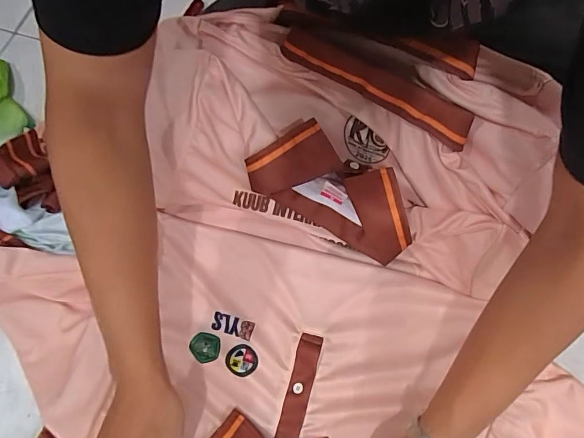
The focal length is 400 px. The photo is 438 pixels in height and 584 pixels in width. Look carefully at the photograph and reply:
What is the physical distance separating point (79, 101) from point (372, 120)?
0.279 metres

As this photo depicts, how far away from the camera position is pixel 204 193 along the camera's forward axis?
527mm

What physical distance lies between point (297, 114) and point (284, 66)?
5.5cm

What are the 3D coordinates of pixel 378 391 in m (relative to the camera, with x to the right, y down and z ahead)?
(0.102, 0.201, 0.463)

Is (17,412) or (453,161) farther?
(17,412)

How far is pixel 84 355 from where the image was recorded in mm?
529

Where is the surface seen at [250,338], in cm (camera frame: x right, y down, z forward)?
(-4.7, 14.5, 50.8)

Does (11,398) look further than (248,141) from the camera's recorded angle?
Yes

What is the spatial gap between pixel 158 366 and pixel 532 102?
18.24 inches

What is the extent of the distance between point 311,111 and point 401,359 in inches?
12.39

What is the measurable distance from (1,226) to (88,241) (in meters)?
0.251

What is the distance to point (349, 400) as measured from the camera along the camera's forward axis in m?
0.467

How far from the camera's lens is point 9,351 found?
22.63 inches

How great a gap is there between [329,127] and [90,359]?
0.399 meters

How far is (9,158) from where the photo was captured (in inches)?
22.34

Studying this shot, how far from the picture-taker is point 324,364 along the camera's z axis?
0.480 m

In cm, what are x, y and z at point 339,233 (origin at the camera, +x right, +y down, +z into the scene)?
(6.4, 1.8, 51.9)

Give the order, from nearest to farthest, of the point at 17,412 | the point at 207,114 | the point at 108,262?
the point at 108,262 → the point at 207,114 → the point at 17,412

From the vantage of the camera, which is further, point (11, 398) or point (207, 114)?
point (11, 398)

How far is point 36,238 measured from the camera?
1.922 feet

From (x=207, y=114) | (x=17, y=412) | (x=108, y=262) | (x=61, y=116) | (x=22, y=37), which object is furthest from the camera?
(x=22, y=37)

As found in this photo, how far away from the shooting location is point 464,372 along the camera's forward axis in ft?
1.130

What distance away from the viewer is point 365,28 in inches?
17.04
